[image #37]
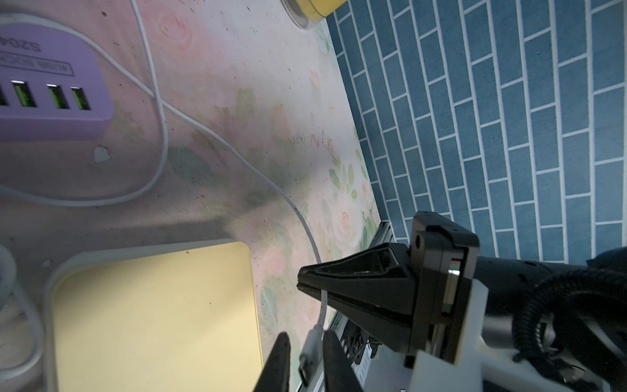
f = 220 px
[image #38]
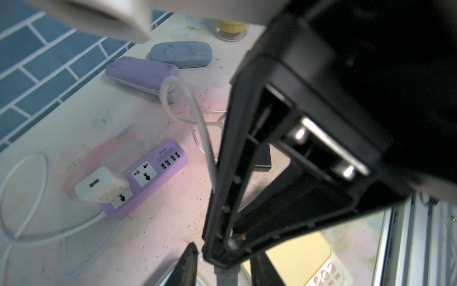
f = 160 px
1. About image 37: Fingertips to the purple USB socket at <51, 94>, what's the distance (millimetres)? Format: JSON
{"result_mm": 183}
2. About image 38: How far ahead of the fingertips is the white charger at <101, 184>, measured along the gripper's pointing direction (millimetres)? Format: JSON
{"result_mm": 115}
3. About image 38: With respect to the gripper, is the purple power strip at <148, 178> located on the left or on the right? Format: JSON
{"result": "left"}
